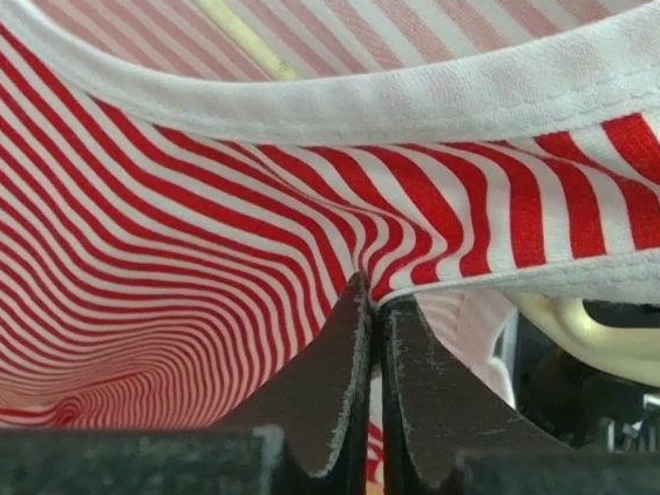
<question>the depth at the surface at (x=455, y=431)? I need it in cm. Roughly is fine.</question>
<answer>8 centimeters</answer>
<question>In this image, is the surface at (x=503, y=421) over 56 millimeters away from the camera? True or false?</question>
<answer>true</answer>
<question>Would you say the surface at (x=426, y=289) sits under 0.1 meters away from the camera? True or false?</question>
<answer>false</answer>
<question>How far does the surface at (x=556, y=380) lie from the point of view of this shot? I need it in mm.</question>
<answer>496 millimeters</answer>
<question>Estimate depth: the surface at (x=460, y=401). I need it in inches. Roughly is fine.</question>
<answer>3 inches</answer>
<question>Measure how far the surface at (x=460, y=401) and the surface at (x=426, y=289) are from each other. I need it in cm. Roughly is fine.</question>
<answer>5 centimeters</answer>
